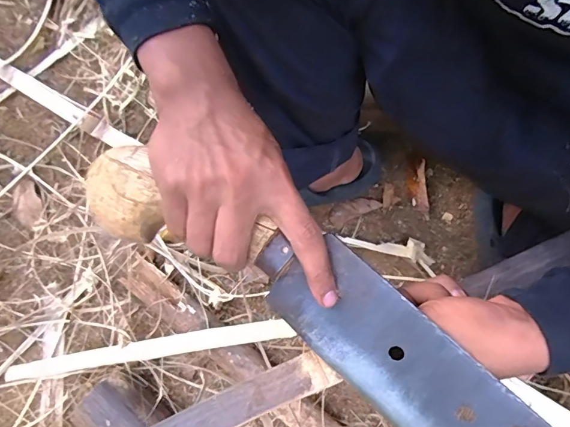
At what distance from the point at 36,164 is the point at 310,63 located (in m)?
0.534

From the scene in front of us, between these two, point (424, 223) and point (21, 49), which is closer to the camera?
point (424, 223)

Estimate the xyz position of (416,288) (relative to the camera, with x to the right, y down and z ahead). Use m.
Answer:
(0.096, 0.056, 0.306)

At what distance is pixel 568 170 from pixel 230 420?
1.179ft

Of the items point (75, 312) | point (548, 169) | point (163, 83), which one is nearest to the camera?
point (163, 83)

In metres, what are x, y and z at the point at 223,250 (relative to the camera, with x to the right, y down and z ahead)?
(-0.039, 0.024, 0.258)

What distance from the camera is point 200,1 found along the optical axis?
291 mm

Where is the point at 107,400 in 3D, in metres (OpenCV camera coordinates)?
(-0.217, 0.228, 0.487)

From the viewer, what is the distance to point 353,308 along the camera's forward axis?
268 millimetres

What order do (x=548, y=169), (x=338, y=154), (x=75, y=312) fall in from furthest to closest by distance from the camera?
1. (x=75, y=312)
2. (x=338, y=154)
3. (x=548, y=169)

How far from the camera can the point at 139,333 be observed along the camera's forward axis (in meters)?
0.593

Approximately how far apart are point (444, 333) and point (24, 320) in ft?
1.930

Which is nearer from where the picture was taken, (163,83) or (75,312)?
(163,83)

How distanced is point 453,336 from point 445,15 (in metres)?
0.193

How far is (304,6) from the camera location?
252 mm

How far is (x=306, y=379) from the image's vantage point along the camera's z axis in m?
0.277

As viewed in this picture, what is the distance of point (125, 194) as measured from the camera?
297 millimetres

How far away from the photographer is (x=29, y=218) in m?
0.643

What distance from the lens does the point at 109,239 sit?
59.2 cm

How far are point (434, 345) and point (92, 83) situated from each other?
0.672 m

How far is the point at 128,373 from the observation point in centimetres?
52.0

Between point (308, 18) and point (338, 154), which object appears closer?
point (308, 18)

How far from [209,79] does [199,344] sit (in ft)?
1.194
